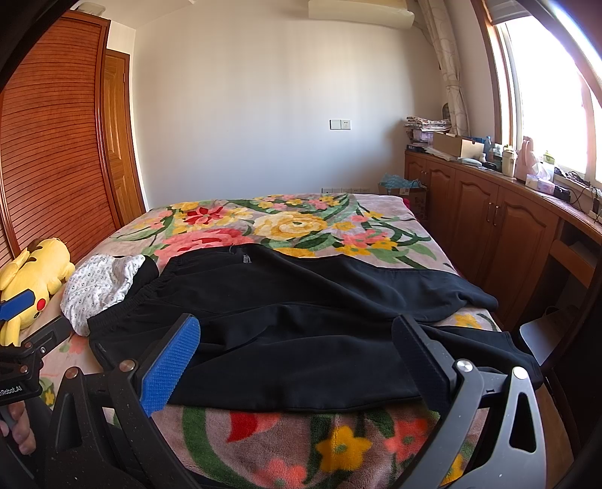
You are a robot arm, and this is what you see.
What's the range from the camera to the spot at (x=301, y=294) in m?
About 0.494 meters.
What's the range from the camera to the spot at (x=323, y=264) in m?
About 0.597 meters.
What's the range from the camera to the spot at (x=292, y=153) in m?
About 1.846 meters.
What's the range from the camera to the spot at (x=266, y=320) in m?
About 0.432 meters.
